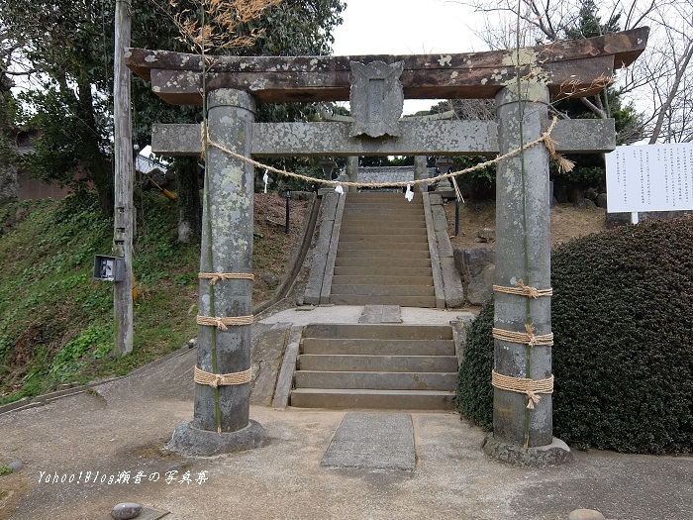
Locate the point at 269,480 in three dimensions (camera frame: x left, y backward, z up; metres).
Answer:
(0.56, -3.70, -1.62)

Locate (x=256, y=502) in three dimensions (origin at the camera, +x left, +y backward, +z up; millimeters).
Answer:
(595, -3344, -1612)

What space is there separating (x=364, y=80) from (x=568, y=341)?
296 cm

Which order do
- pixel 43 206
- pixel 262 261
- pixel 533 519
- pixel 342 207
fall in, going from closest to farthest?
pixel 533 519 → pixel 262 261 → pixel 342 207 → pixel 43 206

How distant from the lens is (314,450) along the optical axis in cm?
439

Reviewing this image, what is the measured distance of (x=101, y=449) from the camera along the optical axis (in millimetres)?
4539

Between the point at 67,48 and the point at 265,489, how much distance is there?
406 inches

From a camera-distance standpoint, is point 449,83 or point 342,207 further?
point 342,207

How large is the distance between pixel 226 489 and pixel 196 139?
2.95 m

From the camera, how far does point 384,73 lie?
4.45 metres

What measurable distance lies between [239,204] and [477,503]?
10.0 ft

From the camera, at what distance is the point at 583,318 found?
4.54m

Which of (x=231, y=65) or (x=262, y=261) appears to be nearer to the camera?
(x=231, y=65)

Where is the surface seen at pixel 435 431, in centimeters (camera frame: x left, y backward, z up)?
(-87, -496, -169)

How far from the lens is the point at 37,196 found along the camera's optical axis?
2056cm

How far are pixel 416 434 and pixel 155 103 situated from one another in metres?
8.33

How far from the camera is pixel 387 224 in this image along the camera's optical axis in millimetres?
12219

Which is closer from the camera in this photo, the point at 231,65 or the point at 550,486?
the point at 550,486

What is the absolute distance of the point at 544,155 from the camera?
431cm

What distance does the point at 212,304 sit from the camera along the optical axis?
4.47m

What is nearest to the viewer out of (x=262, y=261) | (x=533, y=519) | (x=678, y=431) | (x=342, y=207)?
(x=533, y=519)

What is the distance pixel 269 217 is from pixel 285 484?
10261mm

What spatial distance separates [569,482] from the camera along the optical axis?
3.62 metres
